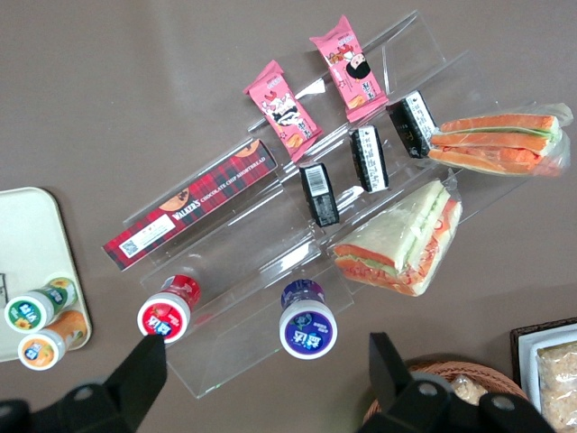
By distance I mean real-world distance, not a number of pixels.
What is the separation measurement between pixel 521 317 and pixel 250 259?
468 millimetres

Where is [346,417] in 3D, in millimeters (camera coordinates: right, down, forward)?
(96, 353, 607)

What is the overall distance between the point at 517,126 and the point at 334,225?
0.686ft

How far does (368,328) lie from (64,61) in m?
0.62

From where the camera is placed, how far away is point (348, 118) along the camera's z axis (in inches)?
18.77

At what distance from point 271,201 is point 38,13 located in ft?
1.37

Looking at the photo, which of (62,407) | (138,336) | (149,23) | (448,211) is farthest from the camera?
(138,336)

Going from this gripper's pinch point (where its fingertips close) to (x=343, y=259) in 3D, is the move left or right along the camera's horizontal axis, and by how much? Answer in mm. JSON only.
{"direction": "right", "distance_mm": 65}

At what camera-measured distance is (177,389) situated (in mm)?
587

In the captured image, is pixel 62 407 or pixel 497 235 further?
pixel 497 235

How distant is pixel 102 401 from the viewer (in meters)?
0.09

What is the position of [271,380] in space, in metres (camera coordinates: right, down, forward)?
(-0.035, 0.279, 0.590)

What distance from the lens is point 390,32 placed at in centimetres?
50.0

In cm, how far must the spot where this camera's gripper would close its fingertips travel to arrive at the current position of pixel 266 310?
41.7

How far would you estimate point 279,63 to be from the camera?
1.647 ft

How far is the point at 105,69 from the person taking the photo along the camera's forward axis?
49.6cm

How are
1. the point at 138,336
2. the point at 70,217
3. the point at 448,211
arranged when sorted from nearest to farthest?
the point at 448,211
the point at 70,217
the point at 138,336

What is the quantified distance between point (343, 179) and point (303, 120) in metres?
0.12

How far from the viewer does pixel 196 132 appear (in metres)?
0.52

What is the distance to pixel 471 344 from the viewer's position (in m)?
0.59

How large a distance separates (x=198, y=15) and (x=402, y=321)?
566 millimetres

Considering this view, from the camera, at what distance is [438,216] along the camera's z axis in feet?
1.17

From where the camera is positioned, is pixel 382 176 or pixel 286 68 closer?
pixel 382 176

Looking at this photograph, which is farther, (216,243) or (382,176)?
(216,243)

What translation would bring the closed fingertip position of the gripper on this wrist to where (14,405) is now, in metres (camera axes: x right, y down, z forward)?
(-0.064, -0.003, -0.063)

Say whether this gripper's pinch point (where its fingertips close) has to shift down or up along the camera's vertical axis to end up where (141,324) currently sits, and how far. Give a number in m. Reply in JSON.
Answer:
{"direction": "down", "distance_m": 0.065}

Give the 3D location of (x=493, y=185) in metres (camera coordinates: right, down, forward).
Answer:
(0.317, -0.050, 0.544)
